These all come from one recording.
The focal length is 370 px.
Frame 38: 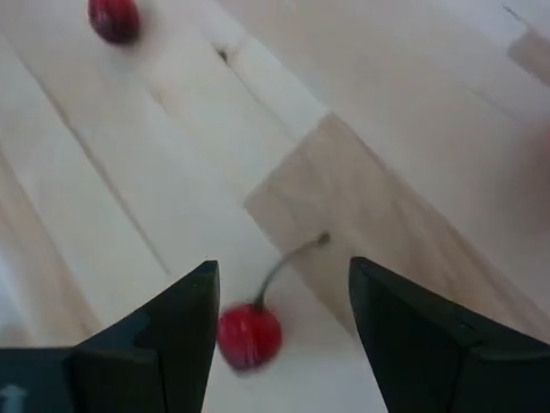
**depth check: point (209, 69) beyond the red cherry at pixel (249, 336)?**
Yes.

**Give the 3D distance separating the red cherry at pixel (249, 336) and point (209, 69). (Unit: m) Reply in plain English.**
Roughly 0.101 meters in a straight line.

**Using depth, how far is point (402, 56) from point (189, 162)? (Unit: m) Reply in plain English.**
Looks like 0.084 meters.

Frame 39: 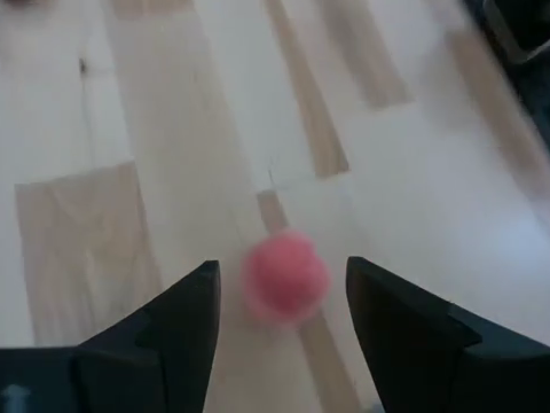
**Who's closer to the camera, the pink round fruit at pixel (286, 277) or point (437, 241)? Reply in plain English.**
The closer one is the pink round fruit at pixel (286, 277).

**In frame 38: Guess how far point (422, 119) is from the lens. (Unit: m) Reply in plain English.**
Roughly 0.117 meters from the viewpoint.

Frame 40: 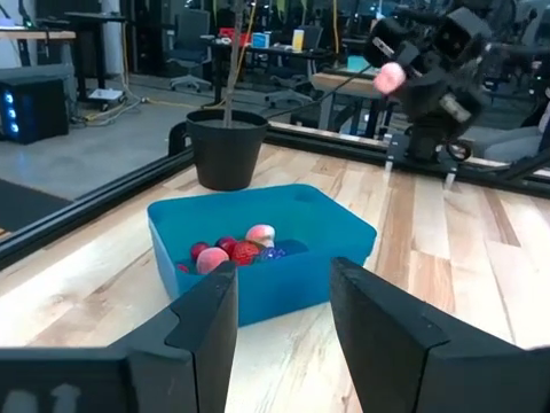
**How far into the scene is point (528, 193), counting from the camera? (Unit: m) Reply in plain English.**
0.689 meters from the camera.

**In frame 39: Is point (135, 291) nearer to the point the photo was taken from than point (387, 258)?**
Yes.

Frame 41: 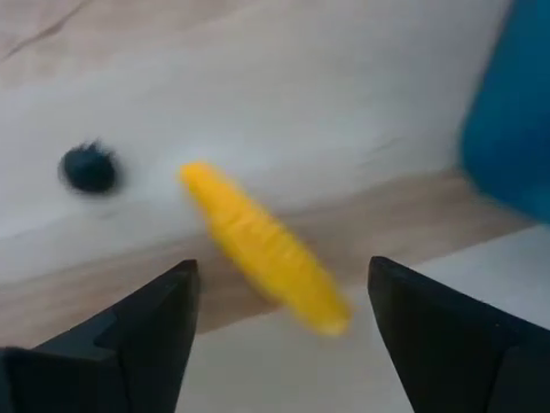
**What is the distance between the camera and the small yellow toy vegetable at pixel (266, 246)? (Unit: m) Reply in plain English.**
0.102 meters or so.

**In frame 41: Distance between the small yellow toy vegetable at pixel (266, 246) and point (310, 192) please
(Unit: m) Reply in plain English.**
About 0.029 meters.

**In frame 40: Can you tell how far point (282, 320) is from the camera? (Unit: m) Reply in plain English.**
Maybe 0.324 meters.

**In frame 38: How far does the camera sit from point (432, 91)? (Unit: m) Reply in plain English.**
It's 0.116 meters away.

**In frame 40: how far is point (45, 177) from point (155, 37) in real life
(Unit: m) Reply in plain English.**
It comes to 3.381 meters.

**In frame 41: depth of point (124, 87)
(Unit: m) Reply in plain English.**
0.115 meters, roughly.

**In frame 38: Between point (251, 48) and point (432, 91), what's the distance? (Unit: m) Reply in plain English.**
Best guess: 0.066 meters.

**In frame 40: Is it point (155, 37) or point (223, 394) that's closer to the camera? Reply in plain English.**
Point (223, 394) is nearer.

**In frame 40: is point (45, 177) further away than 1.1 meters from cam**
Yes.

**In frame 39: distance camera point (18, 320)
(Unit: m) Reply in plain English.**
Roughly 0.122 meters.

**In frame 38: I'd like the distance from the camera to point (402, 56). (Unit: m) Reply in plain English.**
Roughly 0.120 meters from the viewpoint.

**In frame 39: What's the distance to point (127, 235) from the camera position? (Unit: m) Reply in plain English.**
The camera is 0.138 meters from point (127, 235).

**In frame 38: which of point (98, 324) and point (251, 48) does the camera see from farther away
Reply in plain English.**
Point (98, 324), it's more distant.

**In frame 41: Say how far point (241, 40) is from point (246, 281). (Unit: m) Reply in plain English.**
I get 0.079 meters.

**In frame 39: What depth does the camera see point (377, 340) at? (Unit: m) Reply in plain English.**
It's 0.088 meters away.

